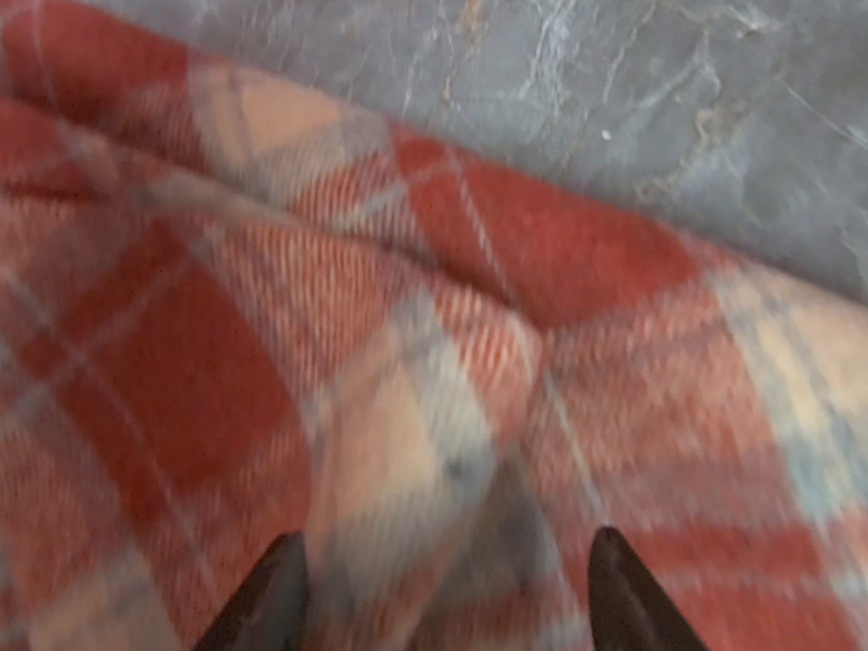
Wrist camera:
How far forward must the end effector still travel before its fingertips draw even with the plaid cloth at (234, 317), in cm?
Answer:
Approx. 4 centimeters.
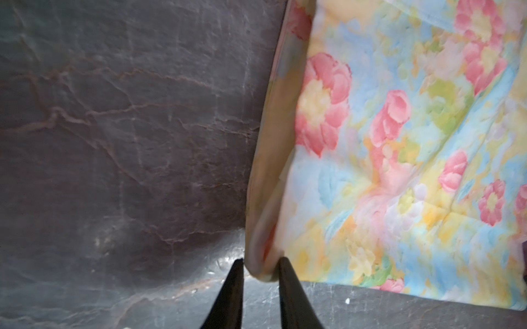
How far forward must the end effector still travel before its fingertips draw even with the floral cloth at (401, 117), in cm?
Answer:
Approx. 6 centimeters.
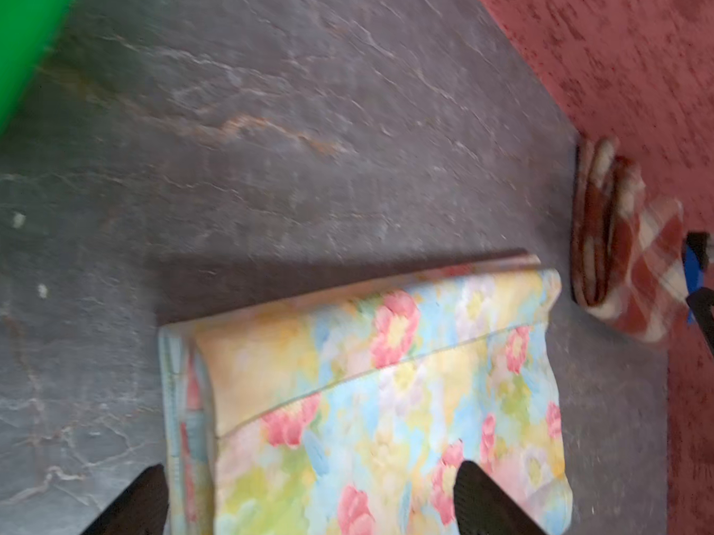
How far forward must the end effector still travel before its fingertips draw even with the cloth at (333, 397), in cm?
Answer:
Approx. 9 centimeters.
